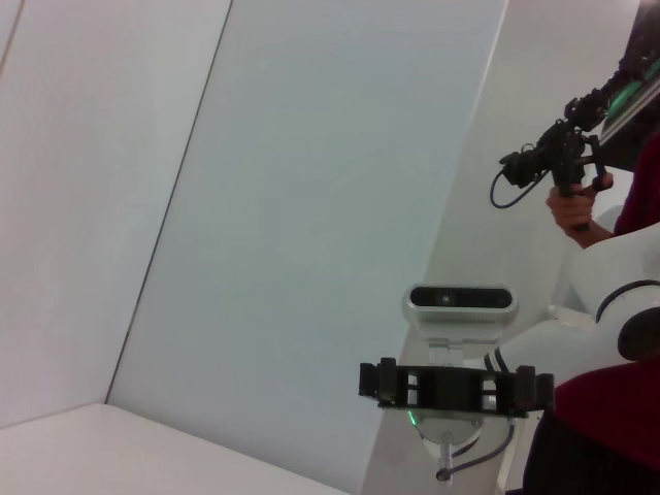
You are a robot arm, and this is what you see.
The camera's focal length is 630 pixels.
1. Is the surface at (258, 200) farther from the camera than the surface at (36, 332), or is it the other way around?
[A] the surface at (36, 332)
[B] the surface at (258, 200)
B
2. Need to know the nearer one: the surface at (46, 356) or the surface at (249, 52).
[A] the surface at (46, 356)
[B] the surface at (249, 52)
A
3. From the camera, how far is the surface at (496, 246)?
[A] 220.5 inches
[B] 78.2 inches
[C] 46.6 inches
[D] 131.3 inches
B
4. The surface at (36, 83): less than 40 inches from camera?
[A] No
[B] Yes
B
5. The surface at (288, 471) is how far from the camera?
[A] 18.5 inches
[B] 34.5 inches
B
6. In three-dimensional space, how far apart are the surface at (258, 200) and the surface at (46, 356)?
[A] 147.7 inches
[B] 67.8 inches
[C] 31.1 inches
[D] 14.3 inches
D
